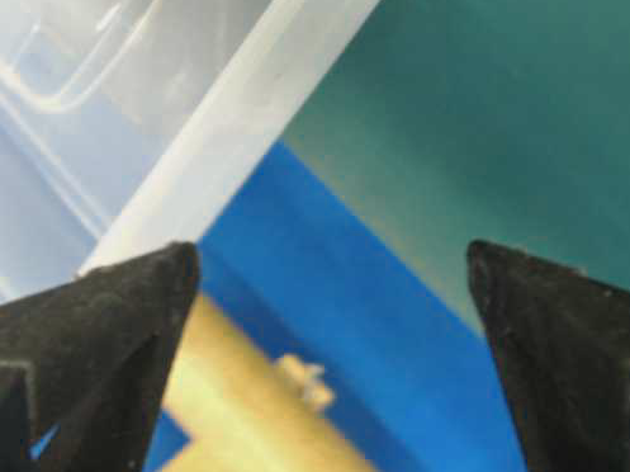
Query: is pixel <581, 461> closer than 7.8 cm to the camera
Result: No.
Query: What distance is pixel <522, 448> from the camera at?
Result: 12.8 cm or so.
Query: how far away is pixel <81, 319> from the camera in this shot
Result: I'd estimate 10.7 cm.
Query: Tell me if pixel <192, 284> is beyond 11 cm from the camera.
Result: Yes.
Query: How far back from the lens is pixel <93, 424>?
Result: Depth: 12.5 cm.
